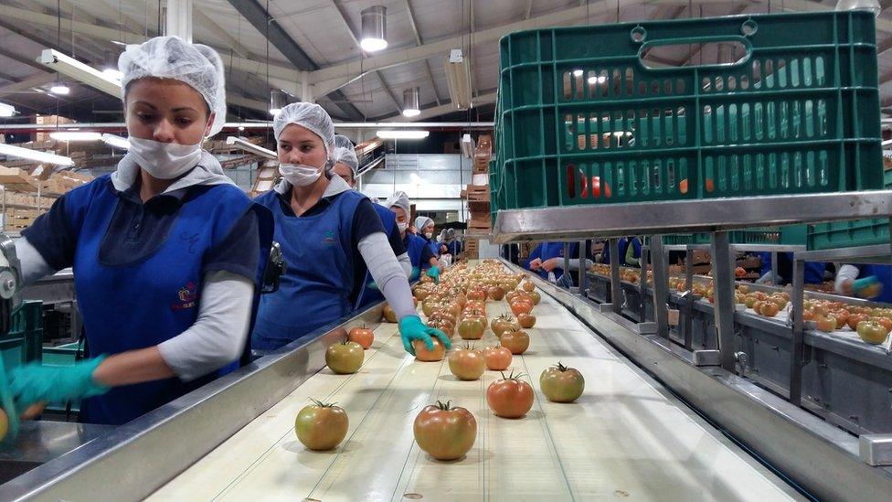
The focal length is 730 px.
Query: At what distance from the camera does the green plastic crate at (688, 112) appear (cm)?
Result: 108.8
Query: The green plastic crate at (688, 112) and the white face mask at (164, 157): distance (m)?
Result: 0.913
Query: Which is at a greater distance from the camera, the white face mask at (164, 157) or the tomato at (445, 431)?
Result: white face mask
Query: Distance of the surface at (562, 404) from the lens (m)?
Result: 1.358
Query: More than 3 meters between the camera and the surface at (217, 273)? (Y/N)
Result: N.
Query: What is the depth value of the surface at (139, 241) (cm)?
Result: 128.9
